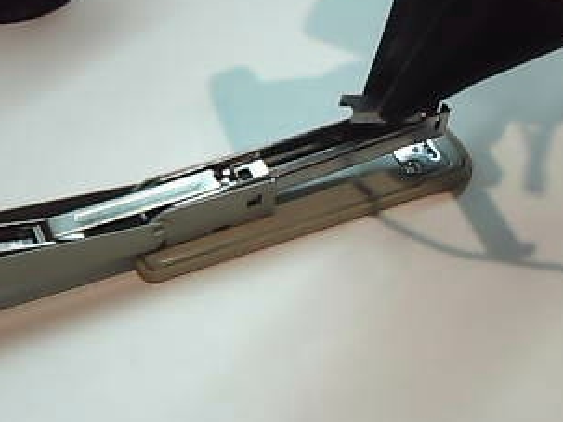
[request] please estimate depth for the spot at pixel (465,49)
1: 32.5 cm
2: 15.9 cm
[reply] 1
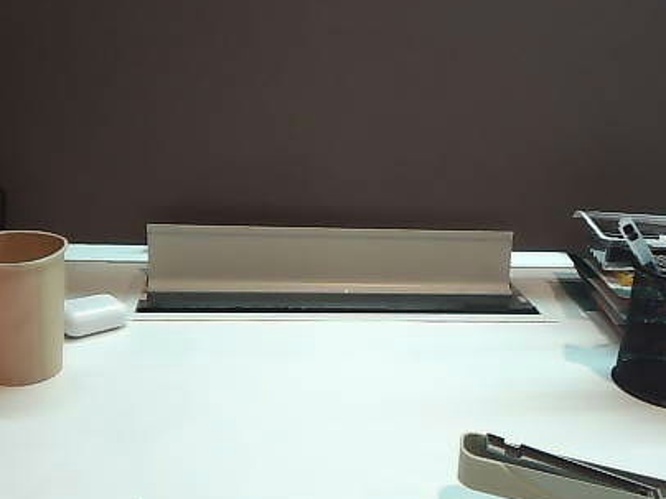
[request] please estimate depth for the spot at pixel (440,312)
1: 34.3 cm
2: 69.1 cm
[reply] 2
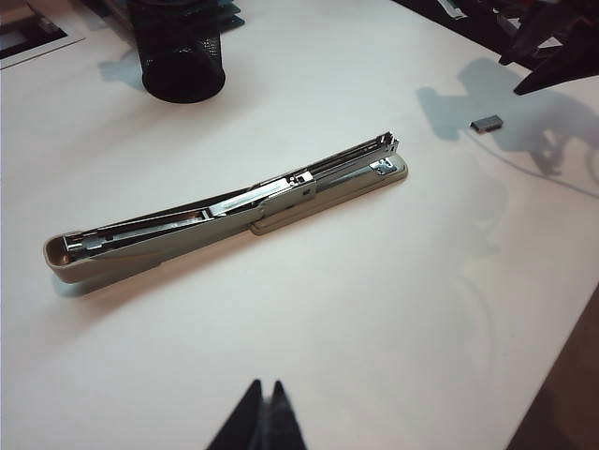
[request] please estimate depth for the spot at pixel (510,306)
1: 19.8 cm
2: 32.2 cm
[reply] 2
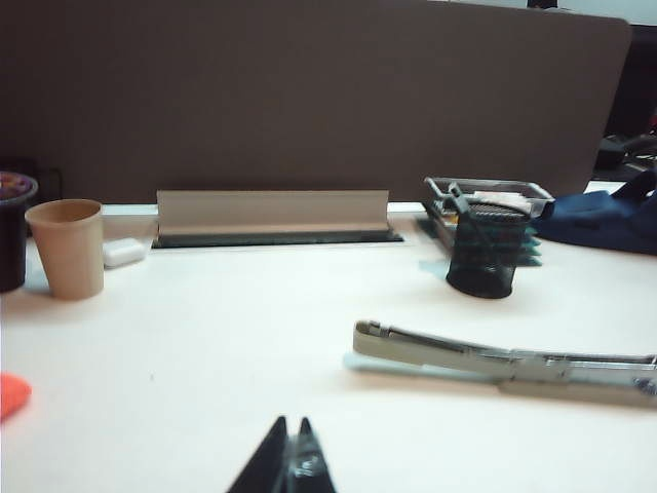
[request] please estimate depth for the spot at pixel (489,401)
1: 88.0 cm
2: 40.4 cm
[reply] 2
